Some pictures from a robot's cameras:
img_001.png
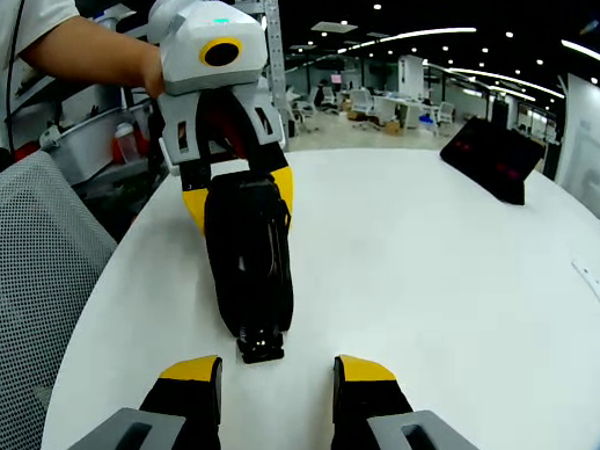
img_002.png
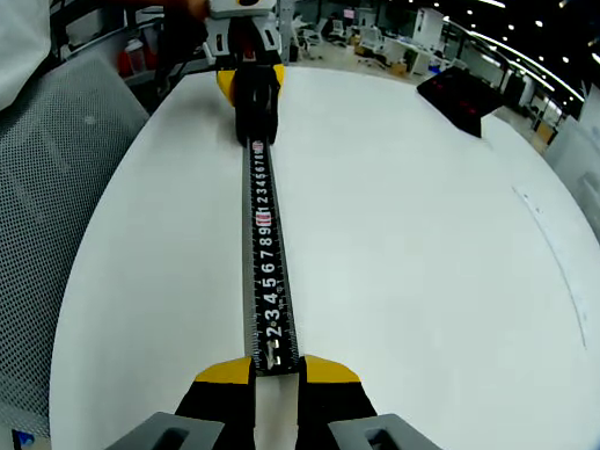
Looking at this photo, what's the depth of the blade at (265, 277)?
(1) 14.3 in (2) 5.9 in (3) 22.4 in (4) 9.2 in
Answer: 2
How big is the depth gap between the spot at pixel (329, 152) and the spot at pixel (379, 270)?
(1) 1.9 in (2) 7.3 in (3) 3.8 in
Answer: 3
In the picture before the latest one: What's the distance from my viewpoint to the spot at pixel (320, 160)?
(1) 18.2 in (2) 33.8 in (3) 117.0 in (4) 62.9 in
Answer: 1
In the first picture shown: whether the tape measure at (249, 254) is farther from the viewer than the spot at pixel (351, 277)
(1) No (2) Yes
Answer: 1
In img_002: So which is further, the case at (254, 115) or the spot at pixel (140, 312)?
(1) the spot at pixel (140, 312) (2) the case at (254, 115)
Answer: 2
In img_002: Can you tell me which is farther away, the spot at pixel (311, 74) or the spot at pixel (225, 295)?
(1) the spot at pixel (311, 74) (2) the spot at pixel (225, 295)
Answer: 1
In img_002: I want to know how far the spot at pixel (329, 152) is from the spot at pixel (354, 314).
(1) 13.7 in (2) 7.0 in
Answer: 2
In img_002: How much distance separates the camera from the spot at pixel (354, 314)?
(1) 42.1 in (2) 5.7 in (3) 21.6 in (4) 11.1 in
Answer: 2
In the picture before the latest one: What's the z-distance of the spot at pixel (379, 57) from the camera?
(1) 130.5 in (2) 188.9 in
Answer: 2
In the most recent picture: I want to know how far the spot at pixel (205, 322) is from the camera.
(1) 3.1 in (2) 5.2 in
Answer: 2
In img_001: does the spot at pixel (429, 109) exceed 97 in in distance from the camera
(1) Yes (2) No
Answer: 1
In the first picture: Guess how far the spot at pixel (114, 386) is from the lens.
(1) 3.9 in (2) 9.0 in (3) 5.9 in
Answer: 1
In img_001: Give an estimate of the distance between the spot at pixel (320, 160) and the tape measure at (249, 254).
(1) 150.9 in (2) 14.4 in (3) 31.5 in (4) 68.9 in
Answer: 2
